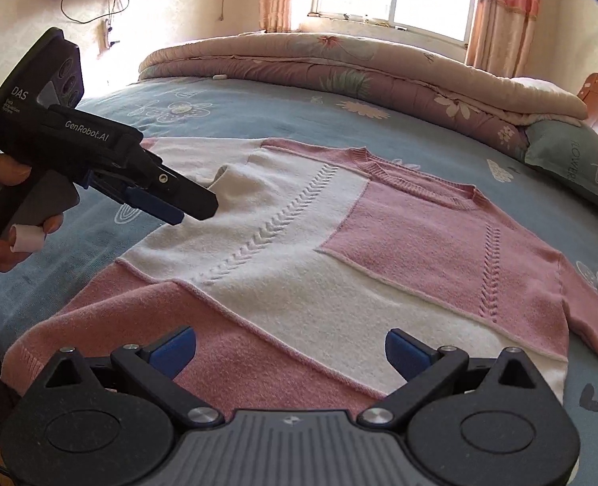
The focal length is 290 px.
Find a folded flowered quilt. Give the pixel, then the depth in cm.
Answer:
(341, 68), 85.3 cm

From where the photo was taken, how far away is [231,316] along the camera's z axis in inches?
8.02

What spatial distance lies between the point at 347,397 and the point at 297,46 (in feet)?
3.45

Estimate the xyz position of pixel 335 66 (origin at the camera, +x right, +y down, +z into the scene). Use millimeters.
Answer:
(126, -594, 861)

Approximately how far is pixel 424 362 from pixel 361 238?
0.21m

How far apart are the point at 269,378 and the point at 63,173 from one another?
0.20 metres

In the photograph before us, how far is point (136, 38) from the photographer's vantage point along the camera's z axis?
1435 mm

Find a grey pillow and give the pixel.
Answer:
(571,167)

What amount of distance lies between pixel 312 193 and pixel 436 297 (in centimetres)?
19.4

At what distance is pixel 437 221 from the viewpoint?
34.1 cm

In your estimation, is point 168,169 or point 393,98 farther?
point 393,98

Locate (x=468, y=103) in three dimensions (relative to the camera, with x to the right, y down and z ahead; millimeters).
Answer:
(532, -445, 745)

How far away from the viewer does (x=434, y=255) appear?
0.28 meters

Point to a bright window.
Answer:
[381, 8]

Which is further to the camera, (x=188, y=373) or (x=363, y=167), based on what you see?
(x=363, y=167)

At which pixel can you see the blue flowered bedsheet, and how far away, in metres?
(261, 107), 0.662 metres

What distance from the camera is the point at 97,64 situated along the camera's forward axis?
1.28m

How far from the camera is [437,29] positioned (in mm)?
1756

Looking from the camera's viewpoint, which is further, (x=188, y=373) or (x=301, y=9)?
(x=301, y=9)

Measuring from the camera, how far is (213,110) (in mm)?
630

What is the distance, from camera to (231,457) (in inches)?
1.68
